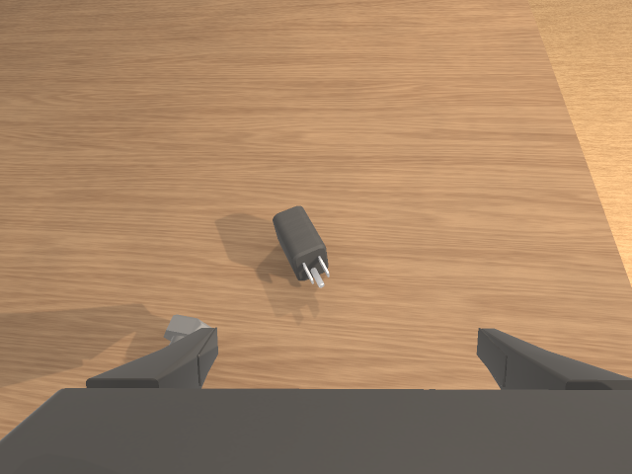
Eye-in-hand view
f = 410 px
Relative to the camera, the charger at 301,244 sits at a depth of 11.9 inches.
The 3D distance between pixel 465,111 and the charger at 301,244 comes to 10.1 inches.
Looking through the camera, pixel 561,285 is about 11.9 inches away.
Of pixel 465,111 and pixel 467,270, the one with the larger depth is pixel 465,111.
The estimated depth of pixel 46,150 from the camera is 18.4 inches.
